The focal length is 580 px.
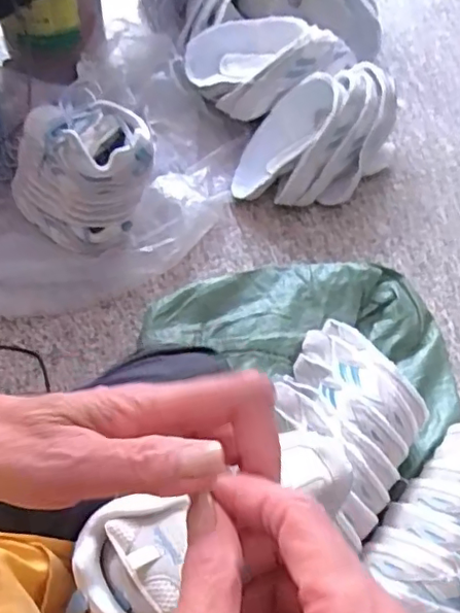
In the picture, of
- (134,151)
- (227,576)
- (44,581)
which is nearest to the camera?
(227,576)

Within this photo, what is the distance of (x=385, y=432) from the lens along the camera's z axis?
779 millimetres

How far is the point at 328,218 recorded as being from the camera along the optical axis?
3.718 ft

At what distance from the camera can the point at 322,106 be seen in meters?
1.13

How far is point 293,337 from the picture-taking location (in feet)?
3.11

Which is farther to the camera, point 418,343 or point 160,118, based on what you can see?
point 160,118

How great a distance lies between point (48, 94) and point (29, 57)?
0.16 m

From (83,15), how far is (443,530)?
40.92 inches

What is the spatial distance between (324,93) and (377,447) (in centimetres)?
65.6

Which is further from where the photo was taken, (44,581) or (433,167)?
(433,167)

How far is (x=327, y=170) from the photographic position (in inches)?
43.08

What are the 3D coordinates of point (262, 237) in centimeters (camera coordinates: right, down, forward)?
(5.4, -11.6, 110.9)

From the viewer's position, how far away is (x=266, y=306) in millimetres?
996

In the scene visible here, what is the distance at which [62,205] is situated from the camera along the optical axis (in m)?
0.94

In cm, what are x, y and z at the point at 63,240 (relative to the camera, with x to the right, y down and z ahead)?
(-28.6, -10.7, 99.5)

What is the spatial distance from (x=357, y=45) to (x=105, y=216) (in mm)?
698

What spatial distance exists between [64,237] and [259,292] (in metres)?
0.34

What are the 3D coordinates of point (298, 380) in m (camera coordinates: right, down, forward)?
(0.099, 0.115, 0.881)

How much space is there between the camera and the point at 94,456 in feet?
0.66

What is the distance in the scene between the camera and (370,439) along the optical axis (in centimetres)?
76.7

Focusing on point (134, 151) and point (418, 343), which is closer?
point (134, 151)

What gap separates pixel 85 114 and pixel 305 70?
0.47 meters

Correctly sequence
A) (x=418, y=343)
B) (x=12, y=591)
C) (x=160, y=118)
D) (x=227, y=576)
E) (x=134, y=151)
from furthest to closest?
(x=160, y=118) → (x=418, y=343) → (x=134, y=151) → (x=12, y=591) → (x=227, y=576)
